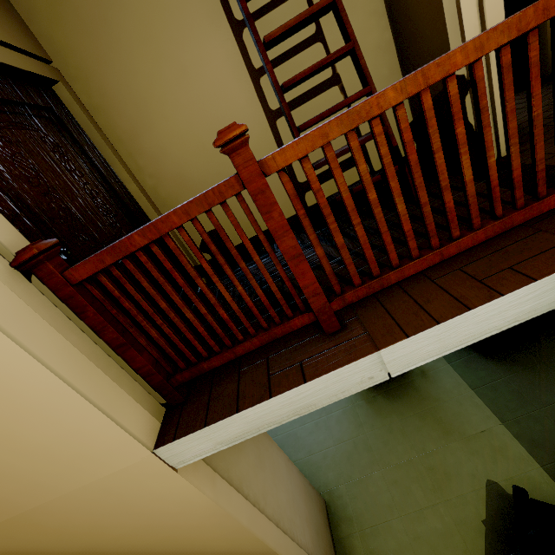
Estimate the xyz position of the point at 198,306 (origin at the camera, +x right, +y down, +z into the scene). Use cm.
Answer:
(-40, 15, 139)

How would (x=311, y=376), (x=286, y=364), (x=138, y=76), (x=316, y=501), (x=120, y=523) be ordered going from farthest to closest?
(x=316, y=501), (x=138, y=76), (x=120, y=523), (x=286, y=364), (x=311, y=376)

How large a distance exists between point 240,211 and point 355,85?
1595mm

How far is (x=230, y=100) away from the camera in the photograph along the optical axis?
2525mm

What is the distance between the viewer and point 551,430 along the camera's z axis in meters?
3.07

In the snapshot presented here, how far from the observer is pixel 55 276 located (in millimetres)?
1230

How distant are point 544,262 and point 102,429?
2154mm

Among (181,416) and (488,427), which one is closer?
(181,416)

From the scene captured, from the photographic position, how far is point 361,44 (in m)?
2.43

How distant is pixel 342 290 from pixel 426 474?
3.25 meters

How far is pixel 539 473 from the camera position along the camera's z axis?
112 inches

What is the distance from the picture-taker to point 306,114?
8.63 feet

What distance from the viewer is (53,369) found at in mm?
1153

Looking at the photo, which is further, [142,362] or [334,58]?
[334,58]

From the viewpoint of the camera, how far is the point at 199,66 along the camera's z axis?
2400 mm

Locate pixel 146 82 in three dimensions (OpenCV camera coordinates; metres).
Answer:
(-1.14, -1.70, 2.42)

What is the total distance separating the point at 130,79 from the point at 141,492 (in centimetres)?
308

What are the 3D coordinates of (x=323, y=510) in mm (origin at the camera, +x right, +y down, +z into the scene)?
(543, 2779, 3312)

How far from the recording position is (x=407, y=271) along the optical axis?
139 cm

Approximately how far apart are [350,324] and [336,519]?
3.25m

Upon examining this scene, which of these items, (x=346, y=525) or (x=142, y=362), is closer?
(x=142, y=362)

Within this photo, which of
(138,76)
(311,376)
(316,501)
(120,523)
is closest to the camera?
(311,376)

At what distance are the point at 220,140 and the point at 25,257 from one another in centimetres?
95
